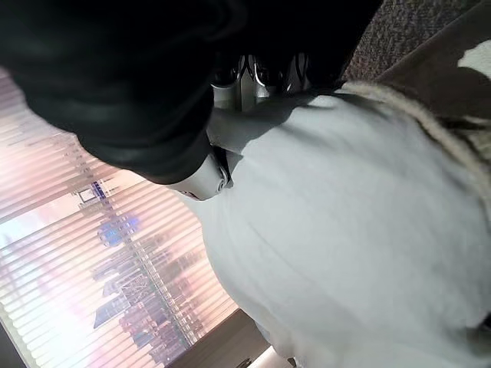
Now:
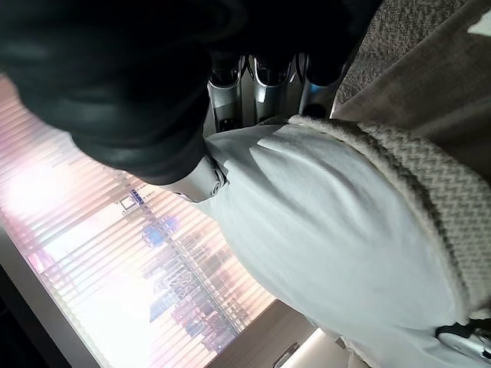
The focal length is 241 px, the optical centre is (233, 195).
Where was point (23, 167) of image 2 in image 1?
out of view
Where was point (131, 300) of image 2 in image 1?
[75, 302]
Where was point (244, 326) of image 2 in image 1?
[197, 338]
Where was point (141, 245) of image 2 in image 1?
[95, 243]
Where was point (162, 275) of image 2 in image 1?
[114, 278]
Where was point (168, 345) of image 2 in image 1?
[111, 354]
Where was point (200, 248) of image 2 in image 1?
[161, 252]
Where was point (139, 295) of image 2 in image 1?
[85, 297]
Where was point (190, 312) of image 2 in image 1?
[141, 320]
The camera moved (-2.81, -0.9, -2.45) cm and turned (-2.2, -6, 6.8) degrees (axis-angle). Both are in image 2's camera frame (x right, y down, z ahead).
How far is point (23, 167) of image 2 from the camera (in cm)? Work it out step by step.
In image 1: out of view, so can't triangulate
Depth ≈ 117.9 cm
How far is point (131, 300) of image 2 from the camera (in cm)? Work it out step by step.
In image 1: (75, 302)
Lens distortion: small
Corrected for the turn = (75, 302) rotated by (2.2, 6, -6.8) degrees = (123, 301)
Disparity in x = 123 - 131 = -8 px, too small to triangulate
Depth ≈ 123.6 cm
